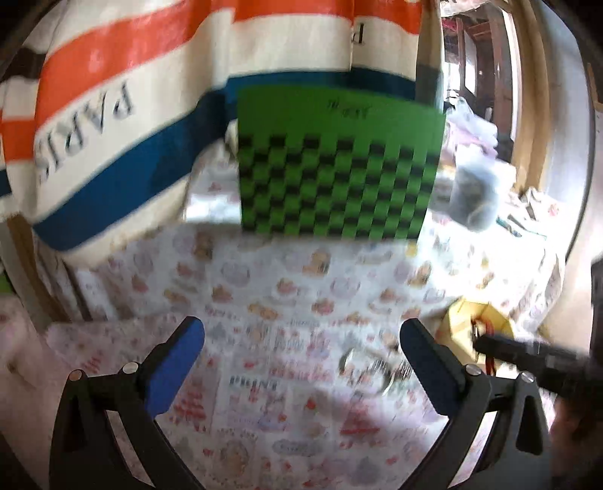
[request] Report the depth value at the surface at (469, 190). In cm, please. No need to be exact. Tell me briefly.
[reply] About 25 cm from the camera.
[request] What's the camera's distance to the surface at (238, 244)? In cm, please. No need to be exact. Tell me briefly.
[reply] Maybe 25 cm.
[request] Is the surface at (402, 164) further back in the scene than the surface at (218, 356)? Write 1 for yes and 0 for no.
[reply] 0
